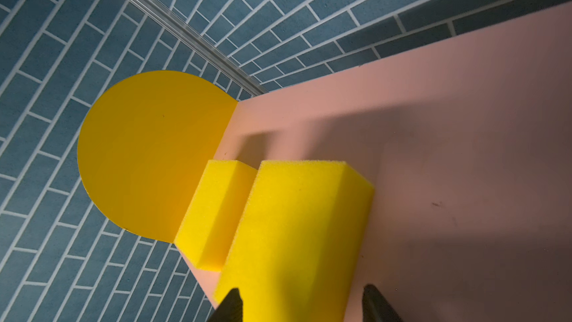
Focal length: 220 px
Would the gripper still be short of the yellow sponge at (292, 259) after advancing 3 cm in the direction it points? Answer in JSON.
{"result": false}
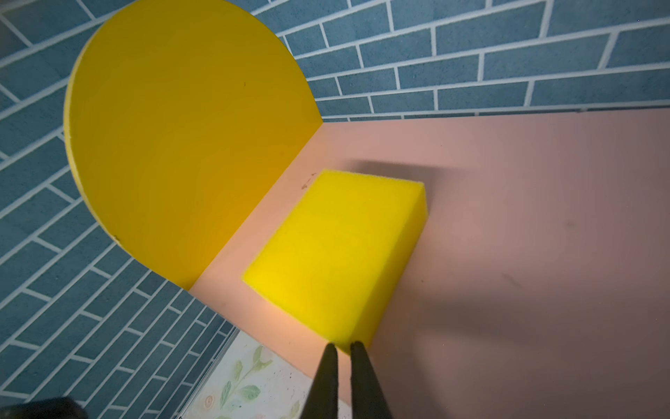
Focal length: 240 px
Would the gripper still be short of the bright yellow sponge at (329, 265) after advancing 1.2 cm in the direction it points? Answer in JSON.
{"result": true}
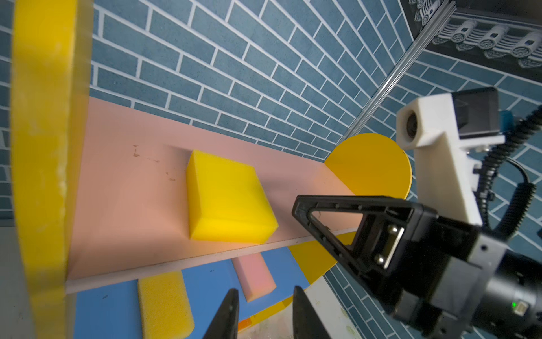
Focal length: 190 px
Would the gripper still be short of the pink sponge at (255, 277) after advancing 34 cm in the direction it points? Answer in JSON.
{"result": false}
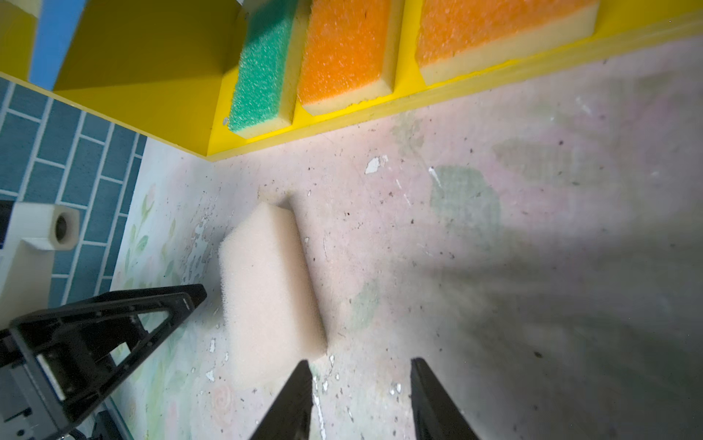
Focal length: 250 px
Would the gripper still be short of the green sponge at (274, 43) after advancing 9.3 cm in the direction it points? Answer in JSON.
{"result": true}
